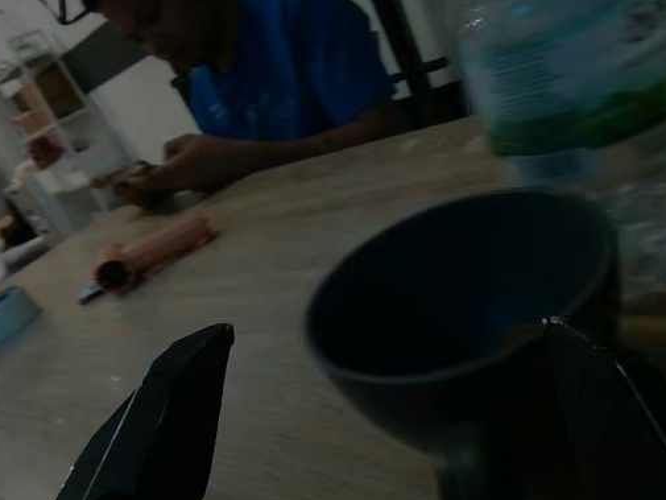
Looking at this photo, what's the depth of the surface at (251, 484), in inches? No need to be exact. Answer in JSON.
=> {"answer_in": 9}
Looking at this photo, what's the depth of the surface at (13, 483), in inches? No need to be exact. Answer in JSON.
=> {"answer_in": 13}
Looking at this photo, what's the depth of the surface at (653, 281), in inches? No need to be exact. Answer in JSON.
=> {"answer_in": 8}
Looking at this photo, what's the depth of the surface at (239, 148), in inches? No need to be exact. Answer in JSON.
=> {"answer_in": 32}
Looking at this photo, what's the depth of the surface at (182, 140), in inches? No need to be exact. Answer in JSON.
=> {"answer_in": 32}
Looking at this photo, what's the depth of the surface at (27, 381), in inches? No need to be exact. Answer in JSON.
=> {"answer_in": 19}
